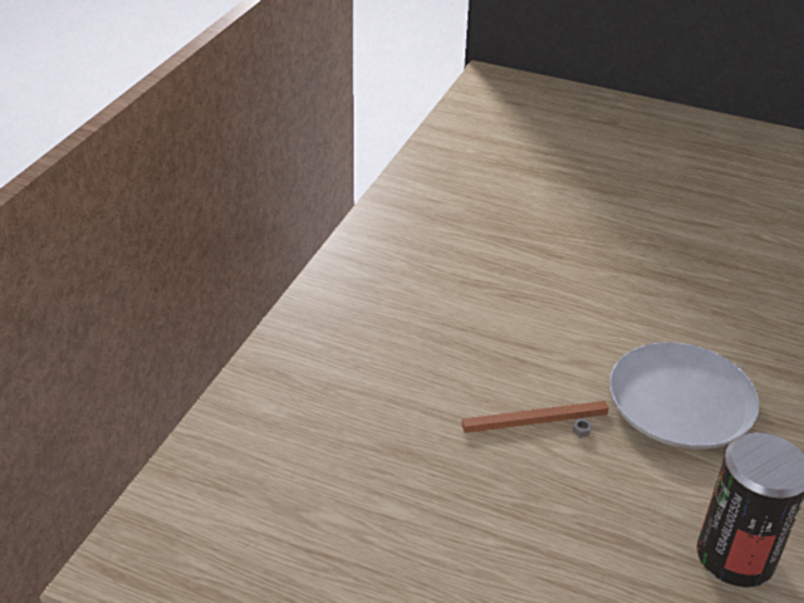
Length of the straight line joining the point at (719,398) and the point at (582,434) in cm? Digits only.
15.0

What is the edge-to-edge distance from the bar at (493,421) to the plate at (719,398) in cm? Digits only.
0.6

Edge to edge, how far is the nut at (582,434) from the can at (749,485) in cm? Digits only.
14.0

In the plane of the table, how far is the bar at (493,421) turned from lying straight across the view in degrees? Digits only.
11

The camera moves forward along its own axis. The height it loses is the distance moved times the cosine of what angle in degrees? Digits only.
50

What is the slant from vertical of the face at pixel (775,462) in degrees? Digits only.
90

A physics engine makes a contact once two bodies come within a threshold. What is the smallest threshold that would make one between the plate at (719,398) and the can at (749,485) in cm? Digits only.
8.1

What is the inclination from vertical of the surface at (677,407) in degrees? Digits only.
90

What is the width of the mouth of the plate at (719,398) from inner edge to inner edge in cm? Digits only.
14.0

